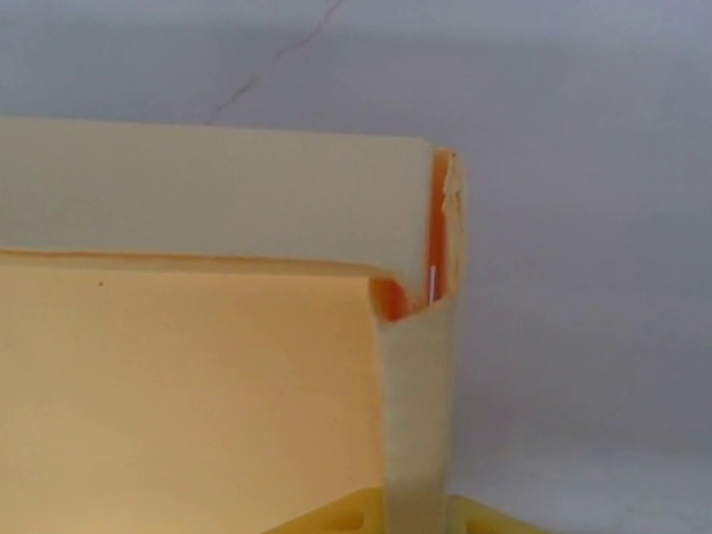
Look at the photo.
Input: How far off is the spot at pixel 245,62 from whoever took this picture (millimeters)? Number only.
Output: 217
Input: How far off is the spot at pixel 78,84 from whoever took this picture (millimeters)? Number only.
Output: 225
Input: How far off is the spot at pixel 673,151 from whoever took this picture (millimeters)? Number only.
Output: 185
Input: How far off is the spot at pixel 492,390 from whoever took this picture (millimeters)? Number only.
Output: 175
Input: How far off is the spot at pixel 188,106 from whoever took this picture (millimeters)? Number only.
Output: 216
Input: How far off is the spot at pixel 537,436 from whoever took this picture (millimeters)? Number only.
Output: 170
